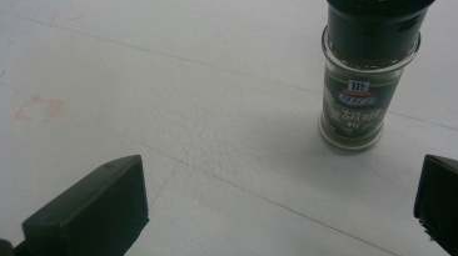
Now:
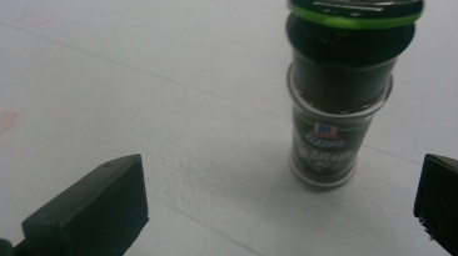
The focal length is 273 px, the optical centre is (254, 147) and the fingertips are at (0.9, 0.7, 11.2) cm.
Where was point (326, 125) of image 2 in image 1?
[359, 82]
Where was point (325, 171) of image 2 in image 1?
[356, 132]
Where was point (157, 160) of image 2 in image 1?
[194, 135]
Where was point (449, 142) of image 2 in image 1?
out of view
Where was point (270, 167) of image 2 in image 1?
[301, 136]
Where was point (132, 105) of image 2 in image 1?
[165, 87]
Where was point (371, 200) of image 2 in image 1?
[398, 160]
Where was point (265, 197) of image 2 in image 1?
[298, 162]
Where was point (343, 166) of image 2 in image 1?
[372, 126]
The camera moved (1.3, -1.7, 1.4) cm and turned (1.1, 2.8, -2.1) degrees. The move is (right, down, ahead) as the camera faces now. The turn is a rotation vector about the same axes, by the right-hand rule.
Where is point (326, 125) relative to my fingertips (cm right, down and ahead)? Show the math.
Same point in image 1: (359, 82)
Lens distortion: small
With the camera's turn undone = (359, 82) rotated by (-1.1, -2.8, 2.1) degrees = (346, 92)
Parallax in y = 92 - 125 = -33 px
Pixels from centre = 92 - 147 = -55 px
Depth = (focal length * move down - pixels from centre * move ahead) / parallax = (273 * (-1.7) - (-55) * 1.4) / (-33) = (-464.1 - (-77)) / (-33) = -387.1 / (-33) = 11.7 cm
Right of the camera = (x - centre x) * depth / focal length = (326 - 254) * 11.7 / 273 = 3.1 cm
Down from the camera = (y - centre y) * depth / focal length = (125 - 147) * 11.7 / 273 = -0.9 cm
Offset = (right, down, depth) - fingertips = (3.1, -0.9, 11.7) - (0.9, 0.7, 11.2) = (2.2, -1.6, 0.5) cm
If I closed now, would that point be between the fingertips? maybe
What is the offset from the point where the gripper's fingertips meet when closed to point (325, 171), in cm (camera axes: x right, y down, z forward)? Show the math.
Same point in image 1: (356, 132)
Lens distortion: small
With the camera's turn undone = (356, 132) rotated by (-1.1, -2.8, 2.1) degrees = (341, 141)
Parallax in y = 141 - 171 = -30 px
Pixels from centre = 141 - 147 = -6 px
Depth = (focal length * move down - pixels from centre * move ahead) / parallax = (273 * (-1.7) - (-6) * 1.4) / (-30) = (-464.1 - (-8.4)) / (-30) = -455.7 / (-30) = 15.2 cm
Right of the camera = (x - centre x) * depth / focal length = (325 - 254) * 15.2 / 273 = 4.0 cm
Down from the camera = (y - centre y) * depth / focal length = (171 - 147) * 15.2 / 273 = 1.3 cm
Offset = (right, down, depth) - fingertips = (4.0, 1.3, 15.2) - (0.9, 0.7, 11.2) = (3.1, 0.6, 4.0) cm
If I closed now, would that point be between the fingertips? no
